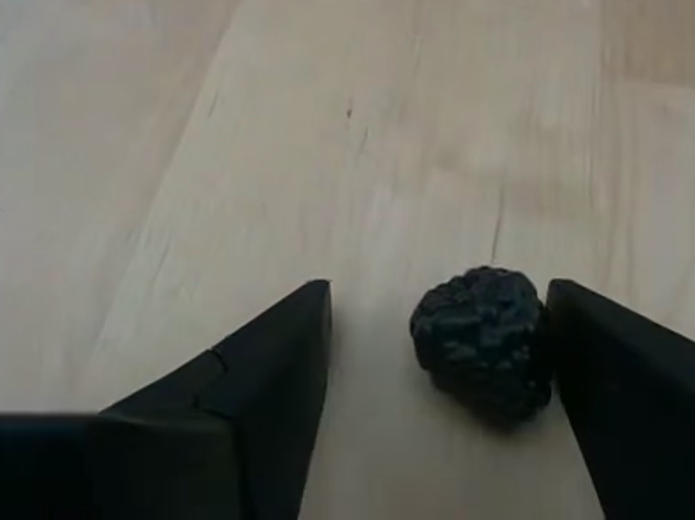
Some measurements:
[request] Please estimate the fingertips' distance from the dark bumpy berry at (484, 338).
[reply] 22 millimetres
